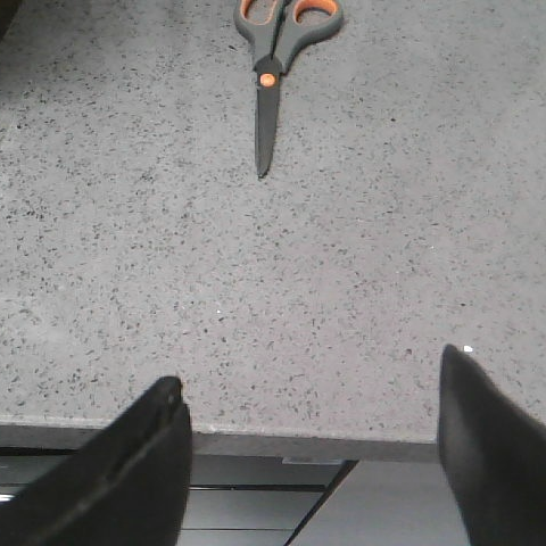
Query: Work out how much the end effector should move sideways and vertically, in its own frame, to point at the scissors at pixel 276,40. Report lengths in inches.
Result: left by 1.1 inches / up by 3.0 inches
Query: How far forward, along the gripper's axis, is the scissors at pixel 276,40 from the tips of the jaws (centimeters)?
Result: 33.4 centimeters
